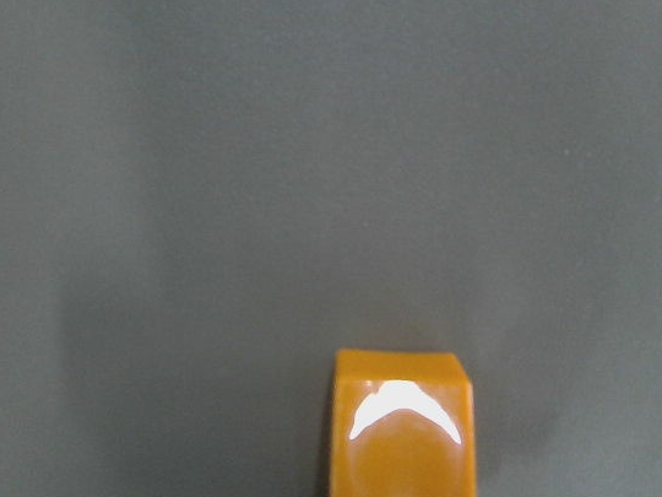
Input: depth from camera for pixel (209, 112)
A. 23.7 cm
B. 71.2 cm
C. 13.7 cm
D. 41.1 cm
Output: C. 13.7 cm
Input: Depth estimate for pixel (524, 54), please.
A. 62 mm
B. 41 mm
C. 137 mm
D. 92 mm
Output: C. 137 mm
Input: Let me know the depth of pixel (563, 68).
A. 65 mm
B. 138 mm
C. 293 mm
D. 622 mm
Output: B. 138 mm
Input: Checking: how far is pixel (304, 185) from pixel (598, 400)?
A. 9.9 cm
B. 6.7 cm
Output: A. 9.9 cm
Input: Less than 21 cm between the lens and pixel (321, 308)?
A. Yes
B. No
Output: A. Yes
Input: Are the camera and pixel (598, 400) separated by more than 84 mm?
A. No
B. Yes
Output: B. Yes
